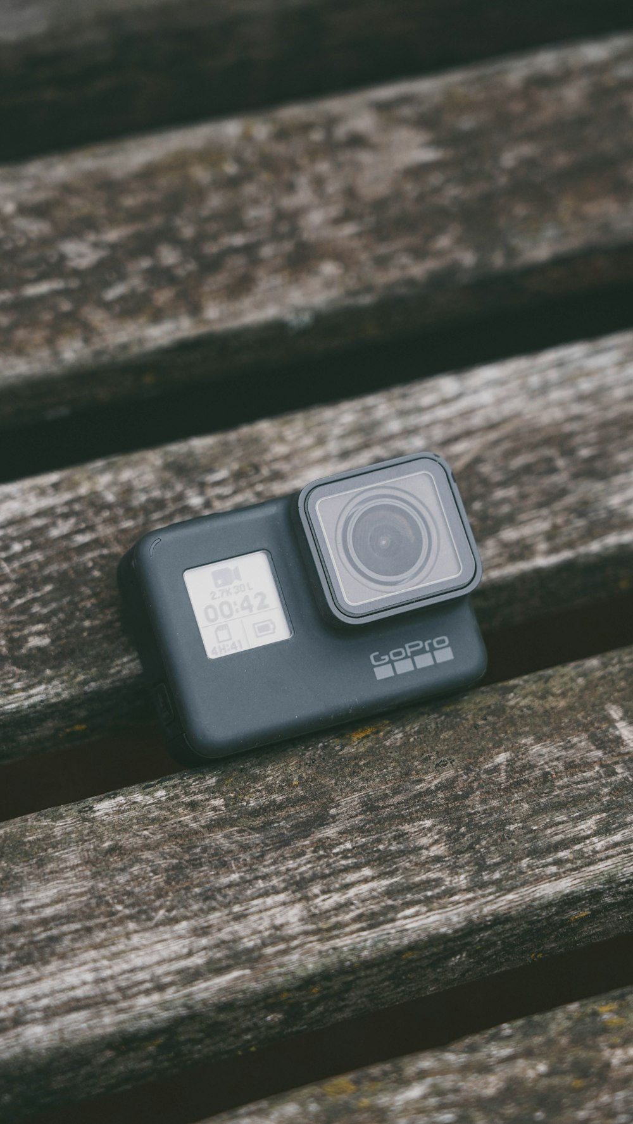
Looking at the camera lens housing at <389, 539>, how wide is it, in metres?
0.026 m
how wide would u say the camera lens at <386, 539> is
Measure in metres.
0.016 m
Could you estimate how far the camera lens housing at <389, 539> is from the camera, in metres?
0.239 m
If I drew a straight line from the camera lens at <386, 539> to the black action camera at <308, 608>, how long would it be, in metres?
0.018 m
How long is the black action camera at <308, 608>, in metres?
0.061 m
